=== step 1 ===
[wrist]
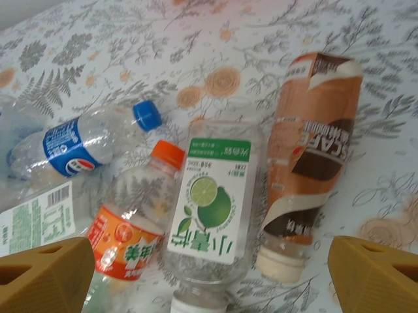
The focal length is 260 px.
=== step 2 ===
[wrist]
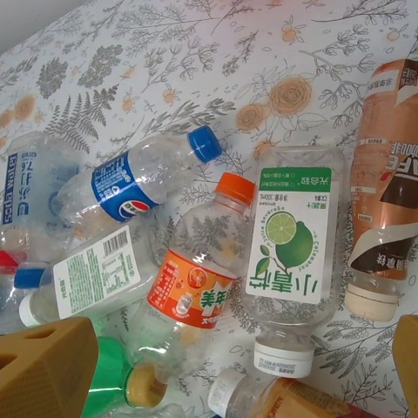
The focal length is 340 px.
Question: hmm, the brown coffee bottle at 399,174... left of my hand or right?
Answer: right

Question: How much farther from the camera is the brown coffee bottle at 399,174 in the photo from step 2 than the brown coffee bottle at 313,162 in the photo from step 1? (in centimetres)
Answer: 3.3

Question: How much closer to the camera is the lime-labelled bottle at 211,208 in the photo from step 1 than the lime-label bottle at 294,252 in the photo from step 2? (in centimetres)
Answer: 3.8

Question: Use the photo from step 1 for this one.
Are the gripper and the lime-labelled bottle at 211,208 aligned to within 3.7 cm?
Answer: No

